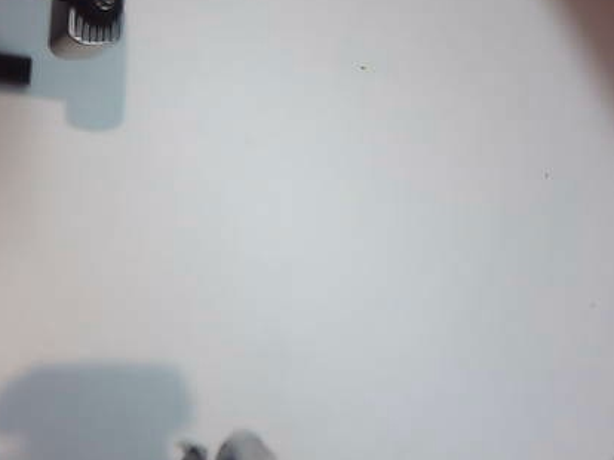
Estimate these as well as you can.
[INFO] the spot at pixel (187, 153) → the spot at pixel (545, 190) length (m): 0.263
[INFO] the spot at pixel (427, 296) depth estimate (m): 0.432
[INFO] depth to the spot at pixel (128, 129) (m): 0.370
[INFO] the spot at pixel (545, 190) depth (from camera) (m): 0.492
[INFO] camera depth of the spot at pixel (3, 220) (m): 0.334
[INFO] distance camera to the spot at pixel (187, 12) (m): 0.400
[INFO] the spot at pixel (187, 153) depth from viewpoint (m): 0.382
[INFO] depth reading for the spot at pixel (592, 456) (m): 0.461
